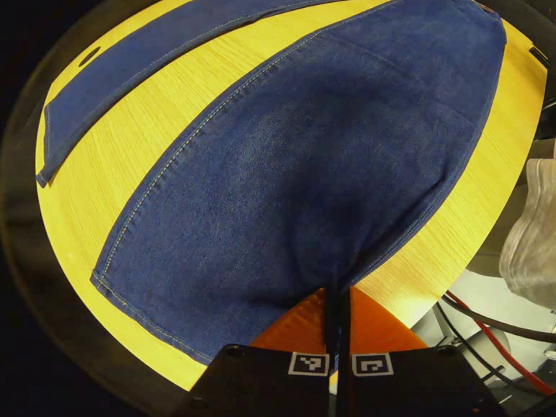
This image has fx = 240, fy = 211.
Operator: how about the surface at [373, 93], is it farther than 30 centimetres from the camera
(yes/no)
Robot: No
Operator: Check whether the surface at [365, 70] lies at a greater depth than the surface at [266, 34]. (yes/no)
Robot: No
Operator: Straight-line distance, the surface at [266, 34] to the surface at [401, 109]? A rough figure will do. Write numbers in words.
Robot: Fifteen centimetres
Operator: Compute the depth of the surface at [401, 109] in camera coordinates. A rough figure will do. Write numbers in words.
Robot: Thirteen centimetres
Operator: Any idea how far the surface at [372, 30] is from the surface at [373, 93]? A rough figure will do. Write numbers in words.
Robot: Nine centimetres
